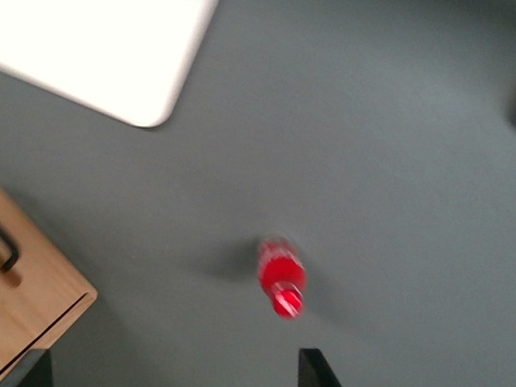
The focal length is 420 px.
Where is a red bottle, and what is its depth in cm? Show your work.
Location: (282, 271)
Edge pixels: (259, 277), (306, 277)
Span in the image = 306 − 259 = 47 px
True span ≈ 5.3 cm
Distance from the camera = focal length × true span ÷ span in the image = 420 × 5.3 ÷ 47 = 47.4 cm
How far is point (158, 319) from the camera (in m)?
0.620
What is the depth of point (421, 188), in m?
0.544
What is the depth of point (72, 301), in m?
0.562
